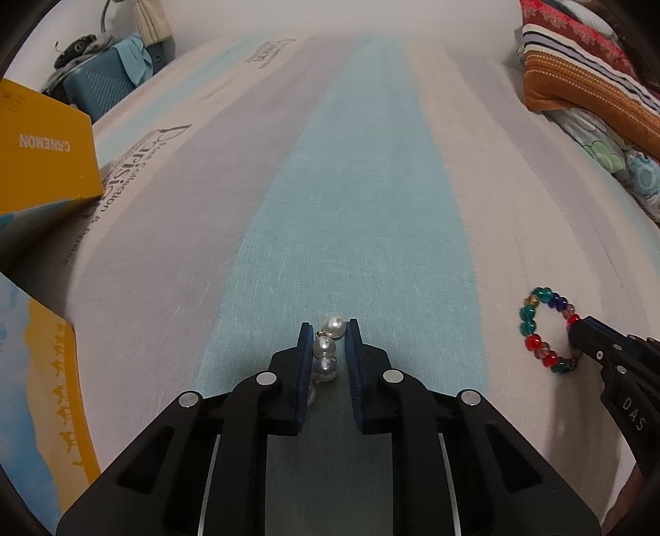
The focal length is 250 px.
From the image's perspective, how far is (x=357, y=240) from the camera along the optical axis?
0.16 meters

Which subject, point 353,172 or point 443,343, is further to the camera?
point 353,172

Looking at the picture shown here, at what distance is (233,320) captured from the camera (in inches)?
5.06

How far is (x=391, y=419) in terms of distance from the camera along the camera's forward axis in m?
0.07

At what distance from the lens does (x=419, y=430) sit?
54 millimetres

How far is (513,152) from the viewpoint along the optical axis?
0.24 m

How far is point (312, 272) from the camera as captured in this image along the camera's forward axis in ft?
0.48

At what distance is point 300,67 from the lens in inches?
16.50

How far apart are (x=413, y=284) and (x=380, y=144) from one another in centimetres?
15.9

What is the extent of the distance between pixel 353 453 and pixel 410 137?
0.924 feet

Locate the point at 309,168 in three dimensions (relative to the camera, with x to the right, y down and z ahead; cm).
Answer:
(-1.6, -8.8, 20.3)

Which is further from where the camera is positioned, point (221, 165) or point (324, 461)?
point (221, 165)

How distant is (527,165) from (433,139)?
139 millimetres

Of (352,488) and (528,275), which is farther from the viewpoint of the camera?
(528,275)

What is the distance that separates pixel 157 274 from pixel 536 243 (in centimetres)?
29.1

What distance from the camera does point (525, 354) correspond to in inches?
4.38

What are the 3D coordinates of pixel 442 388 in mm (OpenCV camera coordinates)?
(57, 58, 107)

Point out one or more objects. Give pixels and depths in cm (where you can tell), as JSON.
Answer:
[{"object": "yellow box", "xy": [41, 156]}, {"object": "bracelet", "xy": [527, 313]}, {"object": "blue suitcase", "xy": [103, 82]}, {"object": "striped bed sheet", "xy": [372, 185], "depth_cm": 18.9}, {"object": "blue-and-yellow box", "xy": [32, 391]}]
